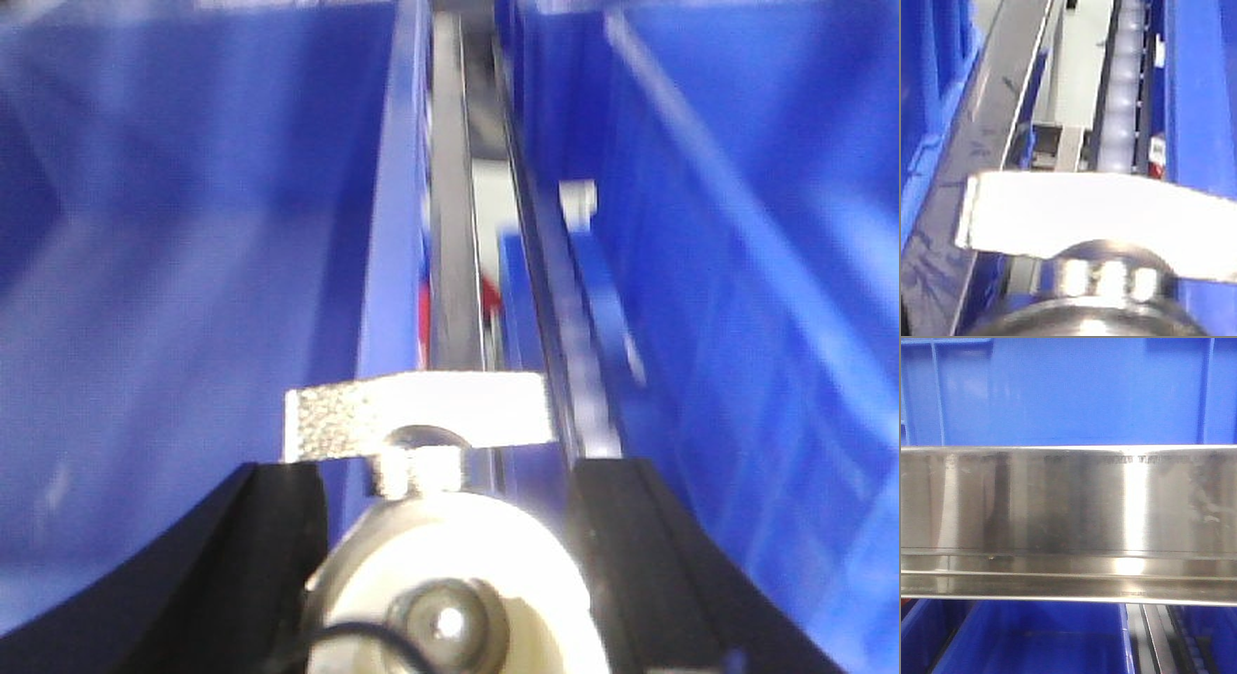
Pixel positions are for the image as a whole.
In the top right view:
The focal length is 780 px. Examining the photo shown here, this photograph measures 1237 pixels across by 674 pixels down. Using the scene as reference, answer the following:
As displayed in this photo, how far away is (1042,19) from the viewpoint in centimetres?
55.7

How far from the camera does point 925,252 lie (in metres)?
0.371

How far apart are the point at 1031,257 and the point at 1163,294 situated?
2.4 centimetres

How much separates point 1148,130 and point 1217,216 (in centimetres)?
37.9

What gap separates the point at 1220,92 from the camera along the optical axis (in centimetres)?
23.6

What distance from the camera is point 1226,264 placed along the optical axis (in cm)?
11.7

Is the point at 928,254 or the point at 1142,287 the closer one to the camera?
the point at 1142,287

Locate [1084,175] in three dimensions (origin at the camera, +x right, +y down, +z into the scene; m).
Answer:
(0.002, 0.001, 0.121)

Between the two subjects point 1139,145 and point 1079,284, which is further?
point 1139,145

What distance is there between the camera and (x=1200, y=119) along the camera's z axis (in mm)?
226

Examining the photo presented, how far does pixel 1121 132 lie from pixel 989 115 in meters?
0.091

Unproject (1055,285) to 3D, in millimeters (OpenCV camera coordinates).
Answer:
(-2, 16, 107)

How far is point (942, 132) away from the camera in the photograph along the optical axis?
18.37 inches

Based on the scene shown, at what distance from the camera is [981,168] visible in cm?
41.5

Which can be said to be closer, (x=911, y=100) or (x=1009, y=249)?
(x=1009, y=249)

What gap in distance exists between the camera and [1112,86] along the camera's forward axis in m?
0.542
